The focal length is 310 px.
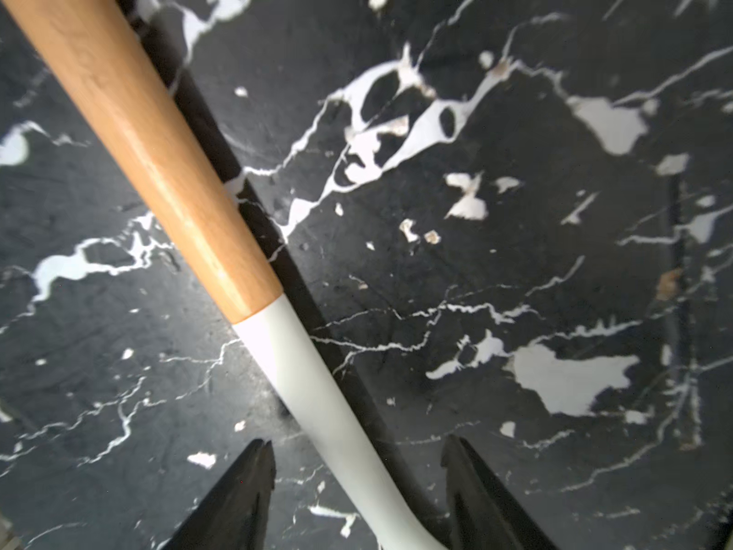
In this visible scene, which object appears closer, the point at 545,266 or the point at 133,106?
the point at 133,106

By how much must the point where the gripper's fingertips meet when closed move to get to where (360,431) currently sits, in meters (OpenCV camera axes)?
(0.000, -0.004, 0.006)

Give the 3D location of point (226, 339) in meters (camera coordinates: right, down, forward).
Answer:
(-0.045, 0.019, 0.097)

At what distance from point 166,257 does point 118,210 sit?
18mm

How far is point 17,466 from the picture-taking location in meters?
0.11

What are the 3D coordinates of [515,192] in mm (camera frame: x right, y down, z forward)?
(43, -22, 90)

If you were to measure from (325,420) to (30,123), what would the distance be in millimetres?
112

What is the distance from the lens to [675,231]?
9.4 cm

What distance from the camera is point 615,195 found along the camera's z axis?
91mm

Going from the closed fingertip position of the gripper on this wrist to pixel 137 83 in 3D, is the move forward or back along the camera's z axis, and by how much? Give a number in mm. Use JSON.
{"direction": "back", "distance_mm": 25}

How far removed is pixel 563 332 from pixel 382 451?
2.82 inches

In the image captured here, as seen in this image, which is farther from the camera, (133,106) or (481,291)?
(481,291)

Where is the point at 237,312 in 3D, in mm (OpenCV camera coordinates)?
(-34, 9, 81)

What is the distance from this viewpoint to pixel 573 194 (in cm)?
9.0

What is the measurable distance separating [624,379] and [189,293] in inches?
5.68

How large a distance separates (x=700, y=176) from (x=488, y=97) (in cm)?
6.5

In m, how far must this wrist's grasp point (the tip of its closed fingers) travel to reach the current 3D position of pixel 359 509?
0.03

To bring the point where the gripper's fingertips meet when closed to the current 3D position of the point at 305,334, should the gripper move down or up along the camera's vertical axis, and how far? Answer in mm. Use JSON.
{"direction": "up", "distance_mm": 35}

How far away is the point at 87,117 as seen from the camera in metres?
0.07

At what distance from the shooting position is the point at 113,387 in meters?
0.10

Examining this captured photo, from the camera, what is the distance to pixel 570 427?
0.358 ft

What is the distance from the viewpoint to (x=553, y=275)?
0.314ft

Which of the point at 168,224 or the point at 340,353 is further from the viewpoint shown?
the point at 340,353

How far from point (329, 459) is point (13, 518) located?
128mm

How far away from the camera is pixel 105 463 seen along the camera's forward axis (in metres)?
0.11
